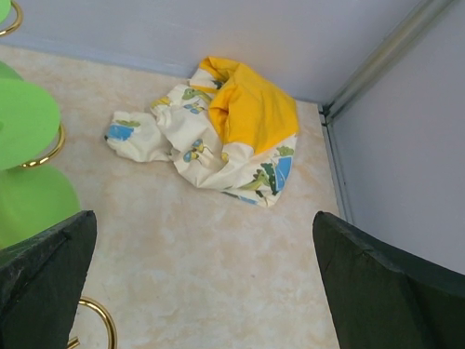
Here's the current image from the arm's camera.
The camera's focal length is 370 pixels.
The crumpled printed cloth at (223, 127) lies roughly 39.3 centimeters from the fingertips.
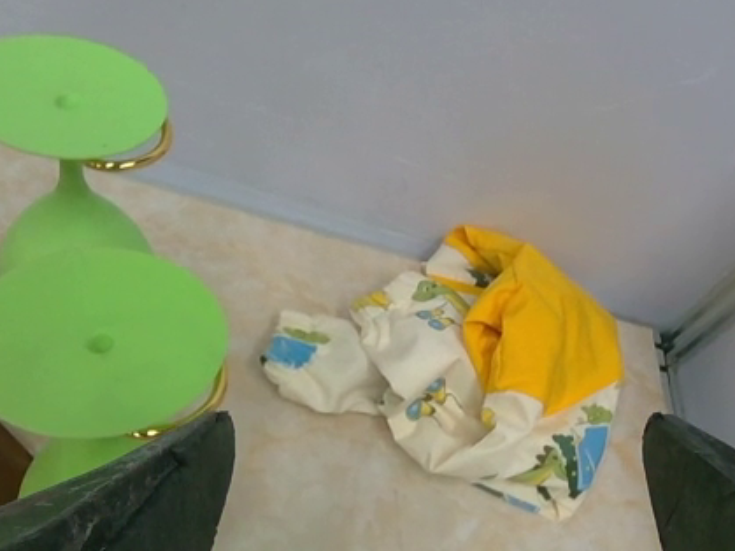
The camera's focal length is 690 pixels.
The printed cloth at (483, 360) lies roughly 38.2 centimeters from the fingertips.
